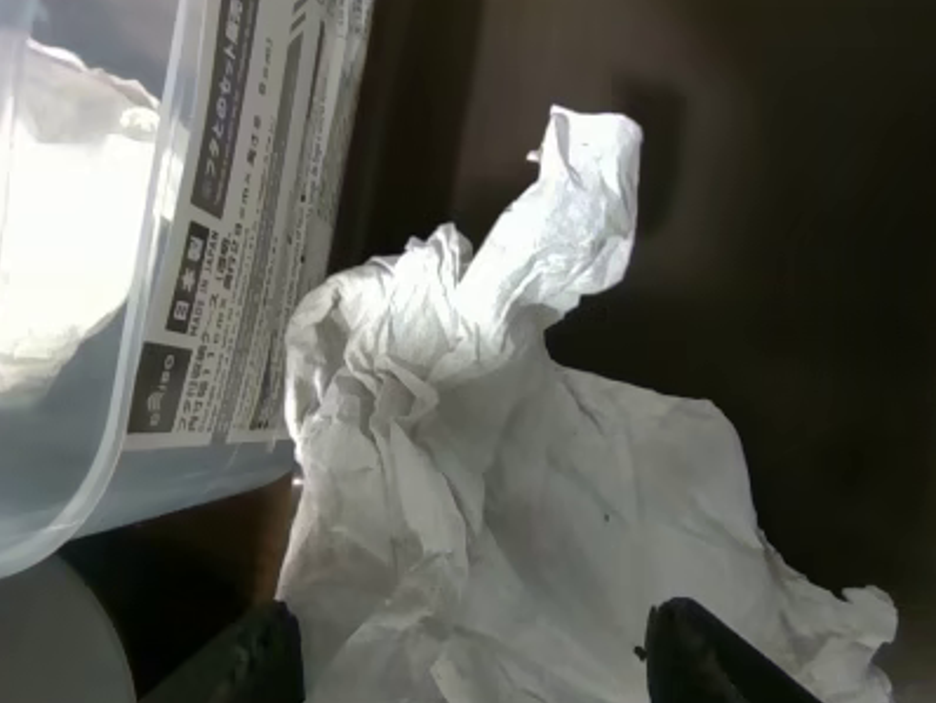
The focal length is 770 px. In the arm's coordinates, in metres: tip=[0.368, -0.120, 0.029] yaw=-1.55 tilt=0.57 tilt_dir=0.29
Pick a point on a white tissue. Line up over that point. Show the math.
White tissue: at (525, 506)
Spot straight below the gripper: (475, 618)
Error right in the picture ≈ 0.006 m
Error up in the picture ≈ 0.015 m
Picture right, in the arm's axes = (cos(yaw), sin(yaw)) = (cos(-1.55), sin(-1.55)) = (0.021, -1.000)
Picture up, in the arm's axes = (-sin(yaw), cos(yaw)) = (1.000, 0.021)
Move = error right × picture right + error up × picture up = 0.006 × (0.021, -1.000) + 0.015 × (1.000, 0.021) = (0.015, -0.006) m
Goal = tip + move = (0.368, -0.120) + (0.015, -0.006) = (0.383, -0.126) m
Distance to move = √(0.015² + (-0.006)²) = 0.016 m
Lined up to begin with (within 0.02 m)? 0.016 < 0.02, so yes
